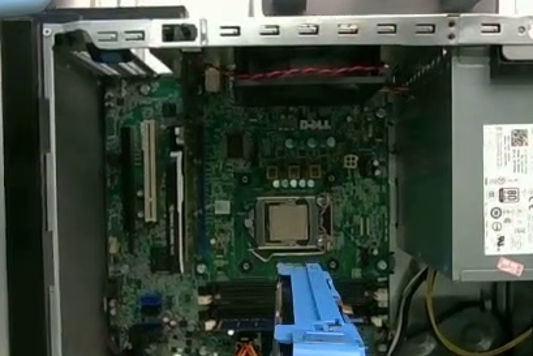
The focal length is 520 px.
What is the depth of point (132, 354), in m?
0.420
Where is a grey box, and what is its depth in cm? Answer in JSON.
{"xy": [460, 101], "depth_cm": 30.5}
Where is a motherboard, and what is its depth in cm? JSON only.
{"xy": [226, 189], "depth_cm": 44.5}
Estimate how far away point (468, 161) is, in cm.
30.6
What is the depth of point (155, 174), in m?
0.429
